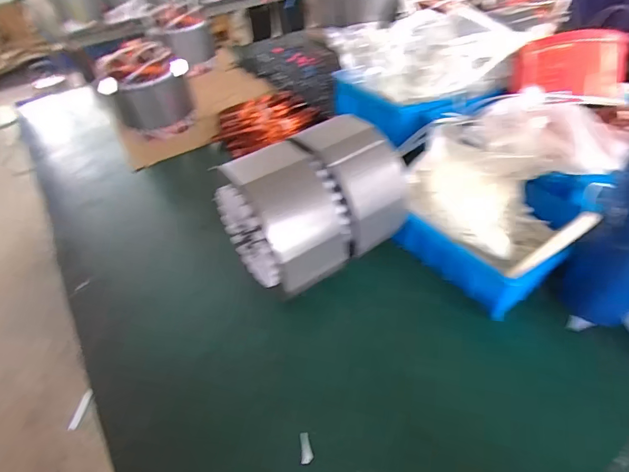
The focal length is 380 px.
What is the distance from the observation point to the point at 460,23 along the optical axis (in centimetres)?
63.3

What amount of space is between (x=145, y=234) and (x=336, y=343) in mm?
516

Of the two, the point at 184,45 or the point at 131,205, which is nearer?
the point at 131,205

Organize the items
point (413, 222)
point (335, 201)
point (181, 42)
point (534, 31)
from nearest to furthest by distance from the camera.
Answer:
point (335, 201)
point (413, 222)
point (534, 31)
point (181, 42)

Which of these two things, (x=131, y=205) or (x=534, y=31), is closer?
(x=534, y=31)

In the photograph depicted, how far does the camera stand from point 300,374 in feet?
1.17

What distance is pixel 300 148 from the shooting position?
377 mm

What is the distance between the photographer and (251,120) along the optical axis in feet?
2.52

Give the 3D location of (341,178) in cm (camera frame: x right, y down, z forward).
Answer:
(2.6, -5.6, 37.0)

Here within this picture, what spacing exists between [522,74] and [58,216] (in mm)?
732

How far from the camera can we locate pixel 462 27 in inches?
25.04

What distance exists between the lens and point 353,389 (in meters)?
0.37

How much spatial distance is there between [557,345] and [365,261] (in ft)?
0.69

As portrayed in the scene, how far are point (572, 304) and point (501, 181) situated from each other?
14.4cm

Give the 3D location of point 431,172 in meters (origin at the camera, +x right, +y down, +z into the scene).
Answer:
(0.123, -0.067, 0.402)

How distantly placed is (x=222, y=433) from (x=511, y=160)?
373 millimetres

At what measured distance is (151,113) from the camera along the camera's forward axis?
716 mm

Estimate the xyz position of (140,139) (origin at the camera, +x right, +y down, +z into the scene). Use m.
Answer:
(-0.334, -0.185, 0.729)

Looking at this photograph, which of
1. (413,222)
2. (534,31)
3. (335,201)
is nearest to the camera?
(335,201)

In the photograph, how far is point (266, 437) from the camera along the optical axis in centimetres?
32.2

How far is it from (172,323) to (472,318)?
32.6 centimetres

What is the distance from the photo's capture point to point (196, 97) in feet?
2.62

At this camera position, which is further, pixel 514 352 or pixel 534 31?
pixel 534 31
